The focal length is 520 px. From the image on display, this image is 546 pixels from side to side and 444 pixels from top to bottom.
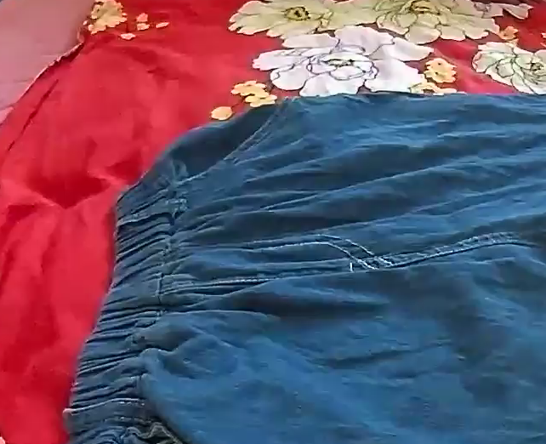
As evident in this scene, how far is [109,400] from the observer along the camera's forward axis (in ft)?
0.596

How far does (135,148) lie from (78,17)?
0.341m

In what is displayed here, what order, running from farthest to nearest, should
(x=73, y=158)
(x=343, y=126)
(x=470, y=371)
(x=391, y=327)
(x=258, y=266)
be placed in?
(x=73, y=158) → (x=343, y=126) → (x=258, y=266) → (x=391, y=327) → (x=470, y=371)

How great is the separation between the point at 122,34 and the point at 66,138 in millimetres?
233

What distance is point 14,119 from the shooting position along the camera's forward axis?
445 millimetres

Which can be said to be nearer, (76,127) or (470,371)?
(470,371)

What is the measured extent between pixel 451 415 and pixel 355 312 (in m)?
0.063

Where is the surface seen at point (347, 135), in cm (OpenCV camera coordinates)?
(4.5, -5.5, 32.9)

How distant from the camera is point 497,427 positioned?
16.5 cm

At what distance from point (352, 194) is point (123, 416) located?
0.164 m

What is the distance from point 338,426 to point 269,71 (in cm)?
35.6

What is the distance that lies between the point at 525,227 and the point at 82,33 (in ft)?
1.765

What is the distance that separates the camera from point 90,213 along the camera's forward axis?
317 mm

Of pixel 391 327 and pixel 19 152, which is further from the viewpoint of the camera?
pixel 19 152

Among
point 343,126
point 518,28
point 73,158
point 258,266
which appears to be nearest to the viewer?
point 258,266

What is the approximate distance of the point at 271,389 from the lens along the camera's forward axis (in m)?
0.175

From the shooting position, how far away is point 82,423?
17.8 cm

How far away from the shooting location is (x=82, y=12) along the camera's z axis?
23.87 inches

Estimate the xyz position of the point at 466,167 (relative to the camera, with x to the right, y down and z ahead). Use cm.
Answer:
(11.2, -3.5, 29.6)

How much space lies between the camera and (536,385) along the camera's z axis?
17.7 cm

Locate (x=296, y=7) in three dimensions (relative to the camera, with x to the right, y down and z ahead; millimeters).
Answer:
(16, -258, 592)

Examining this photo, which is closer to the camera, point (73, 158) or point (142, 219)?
point (142, 219)

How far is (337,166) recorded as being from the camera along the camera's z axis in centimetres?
29.4
